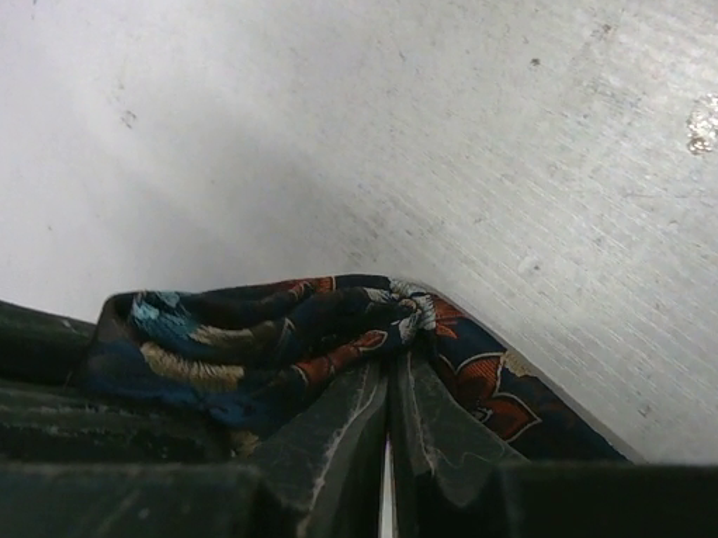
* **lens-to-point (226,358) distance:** 116 millimeters
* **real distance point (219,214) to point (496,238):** 99 millimeters
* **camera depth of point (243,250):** 195 millimeters
